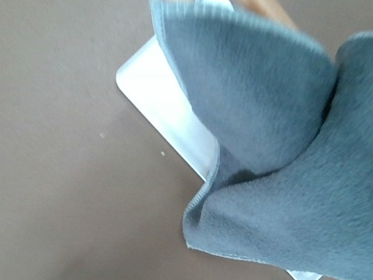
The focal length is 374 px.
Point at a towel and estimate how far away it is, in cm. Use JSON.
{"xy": [301, 166], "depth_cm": 16.9}
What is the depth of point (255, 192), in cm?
19.0
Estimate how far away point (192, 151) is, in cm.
29.7
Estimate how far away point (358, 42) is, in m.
0.156
